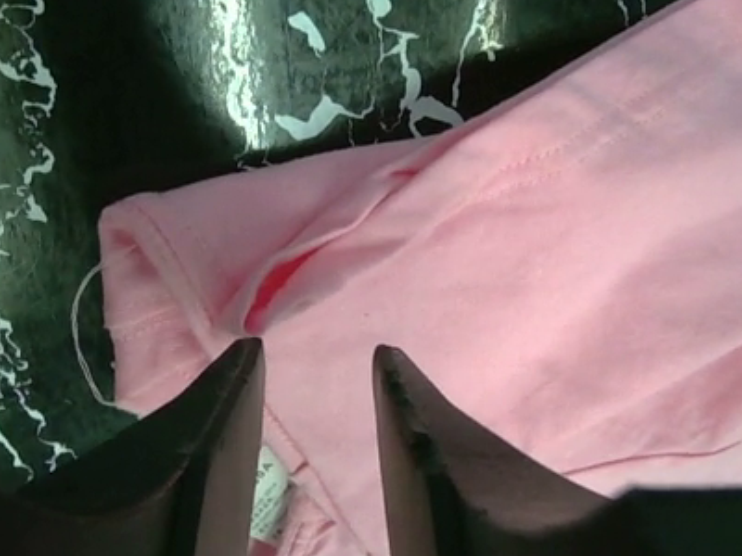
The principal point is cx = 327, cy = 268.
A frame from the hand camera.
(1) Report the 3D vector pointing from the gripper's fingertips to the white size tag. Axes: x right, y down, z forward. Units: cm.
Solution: (-1.4, 4.3, 6.6)
